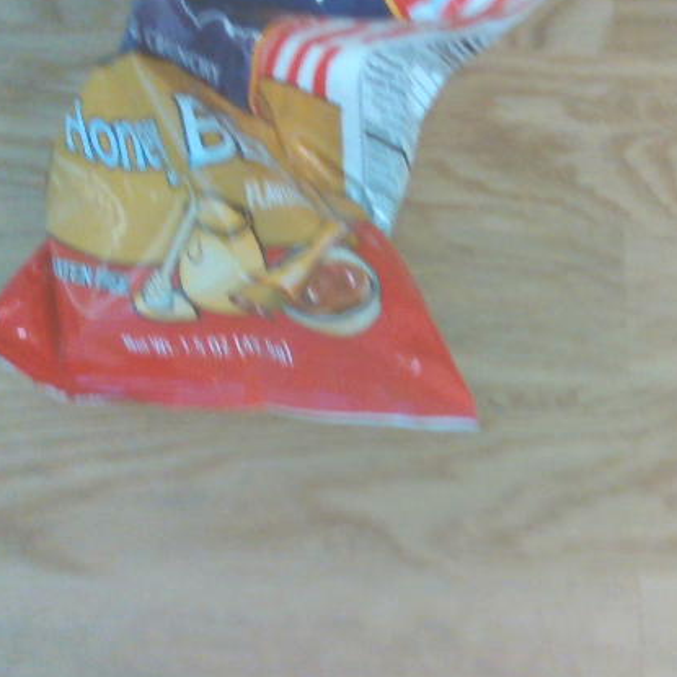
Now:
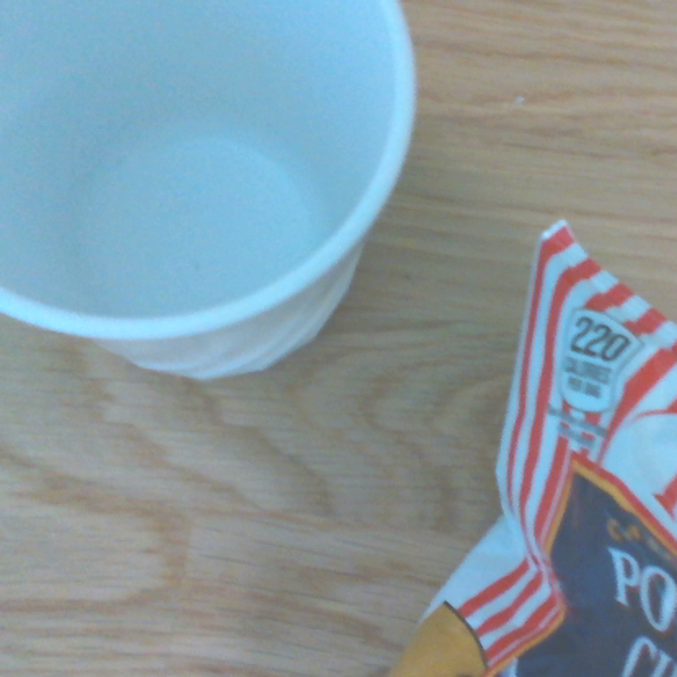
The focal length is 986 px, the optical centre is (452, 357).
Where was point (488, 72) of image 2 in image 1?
out of view
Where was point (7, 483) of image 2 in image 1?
out of view
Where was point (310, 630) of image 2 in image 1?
[52, 105]
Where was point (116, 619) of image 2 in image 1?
out of view
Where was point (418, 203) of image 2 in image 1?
out of view
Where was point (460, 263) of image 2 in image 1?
out of view
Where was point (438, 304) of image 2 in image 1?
out of view
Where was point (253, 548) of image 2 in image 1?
[4, 52]
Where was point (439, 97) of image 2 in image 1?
out of view
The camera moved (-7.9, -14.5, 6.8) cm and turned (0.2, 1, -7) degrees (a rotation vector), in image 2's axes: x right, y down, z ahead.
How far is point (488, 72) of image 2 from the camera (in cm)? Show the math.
In image 1: out of view, so can't triangulate
Depth by eye: about 24.6 cm
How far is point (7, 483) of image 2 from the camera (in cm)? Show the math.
In image 1: out of view, so can't triangulate
Depth by eye: about 21.8 cm
